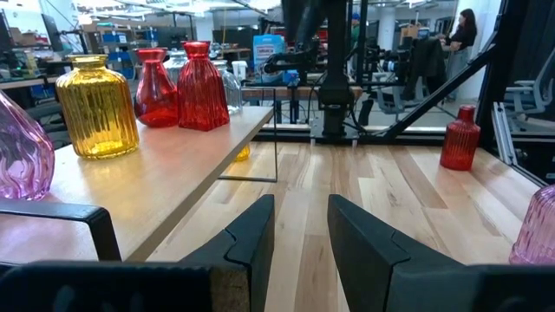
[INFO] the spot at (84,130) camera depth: 25.7 centimetres
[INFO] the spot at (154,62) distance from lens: 36.0 centimetres
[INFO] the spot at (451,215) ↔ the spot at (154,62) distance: 47.6 centimetres
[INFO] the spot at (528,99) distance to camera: 318.1 centimetres
